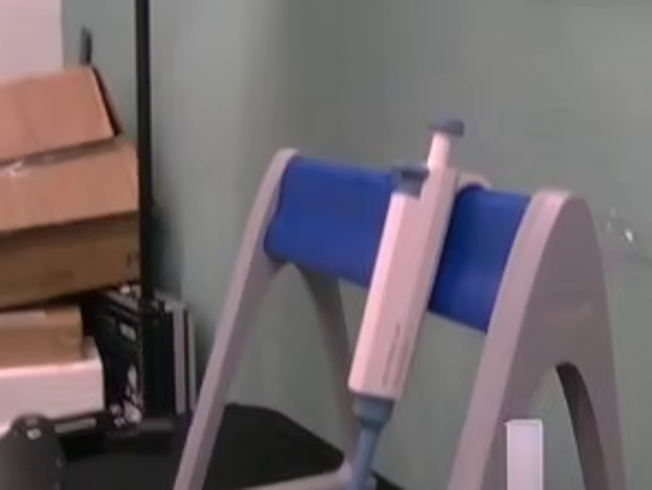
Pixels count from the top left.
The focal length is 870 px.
(1) In this picture, how far from the camera is the spot at (84,306)? Answer in m. Just the number.
Solution: 1.94
(2) If you stretched a string from the spot at (596,27) straight to the spot at (198,304), how long would it be? Answer in m. Just the number.
Solution: 1.13
(3) Looking at this photo, what's the depth of the spot at (235,431)? Answer in m. Just the number.
Solution: 0.83
(4) Is the camera more than 2.6 metres away from the spot at (99,352)?
Solution: no
(5) Taking depth into account, what's the distance between the spot at (521,187) and the spot at (99,352)? Answer in m. Just the number.
Solution: 1.22
(6) Which one's nearer, the spot at (596,27) or the spot at (198,304)?
Solution: spot at (596,27)
(7) Please determine how far apart the spot at (84,306) and the spot at (99,260) are. Answer in m. Just the number.
Solution: 0.14
(8) Which object has the greater depth, the spot at (521,187) or the spot at (99,260)?
Solution: spot at (99,260)
